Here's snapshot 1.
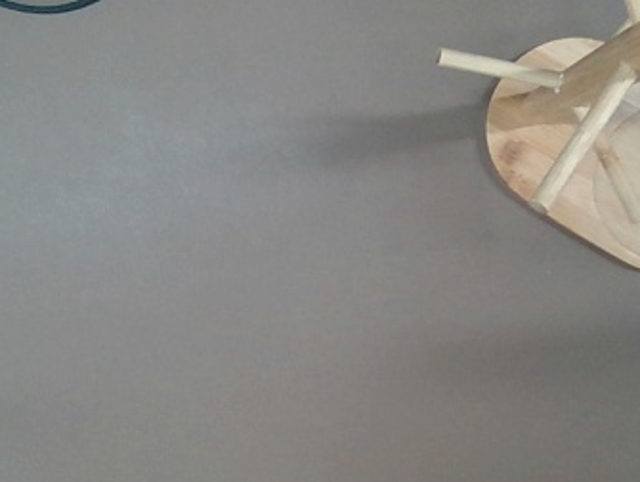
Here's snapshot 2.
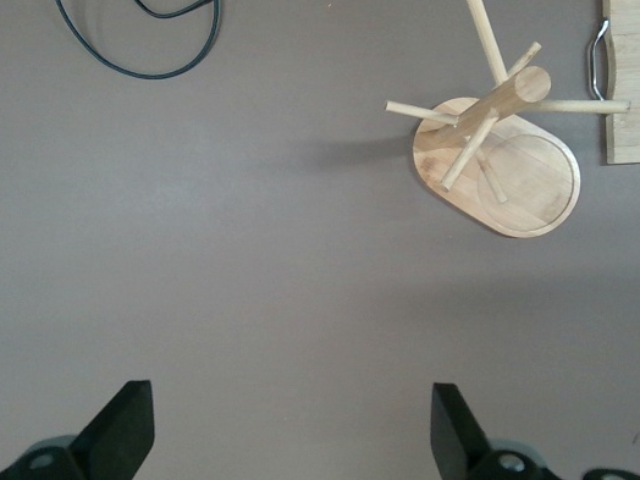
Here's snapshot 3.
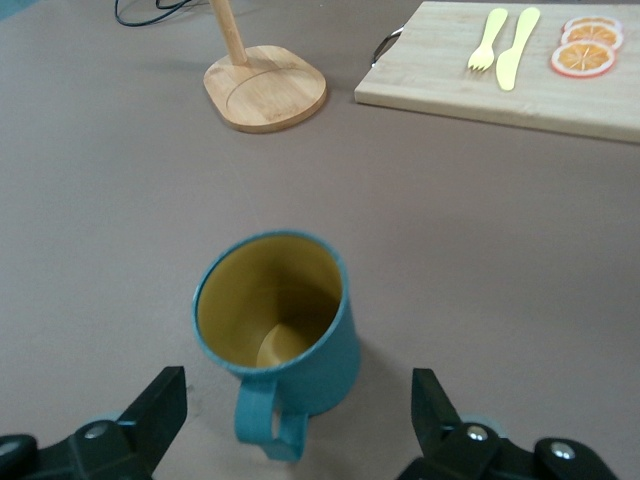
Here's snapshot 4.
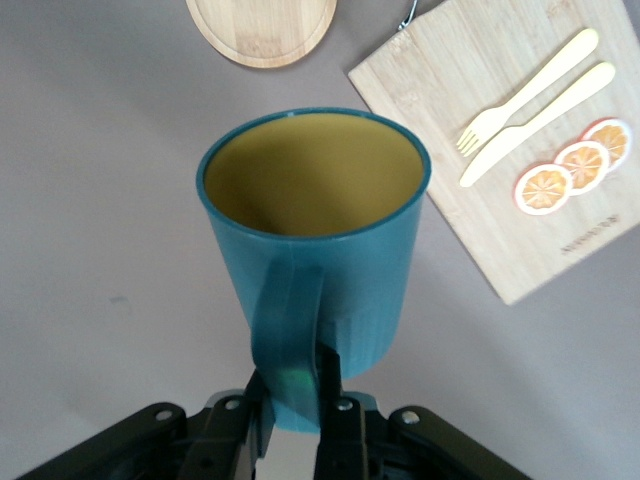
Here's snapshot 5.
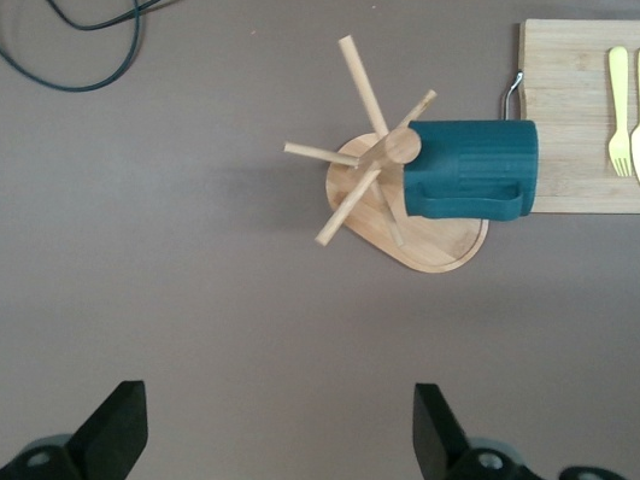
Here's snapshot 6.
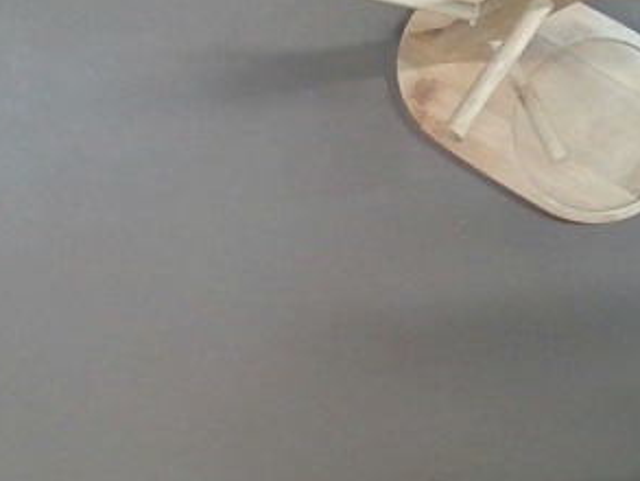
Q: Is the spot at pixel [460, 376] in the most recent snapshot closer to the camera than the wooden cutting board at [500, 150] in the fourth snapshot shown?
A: No
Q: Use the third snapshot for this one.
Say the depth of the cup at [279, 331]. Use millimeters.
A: 285
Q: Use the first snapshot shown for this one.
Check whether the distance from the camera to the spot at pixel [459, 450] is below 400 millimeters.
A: No
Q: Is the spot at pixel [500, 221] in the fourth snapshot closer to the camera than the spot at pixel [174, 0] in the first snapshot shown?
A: Yes
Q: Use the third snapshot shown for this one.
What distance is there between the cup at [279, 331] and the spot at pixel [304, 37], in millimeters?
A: 492
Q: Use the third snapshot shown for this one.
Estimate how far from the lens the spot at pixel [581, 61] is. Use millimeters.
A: 399
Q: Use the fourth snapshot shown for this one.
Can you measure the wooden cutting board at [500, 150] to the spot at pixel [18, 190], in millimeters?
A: 501
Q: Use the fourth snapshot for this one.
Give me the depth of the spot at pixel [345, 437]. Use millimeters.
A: 96
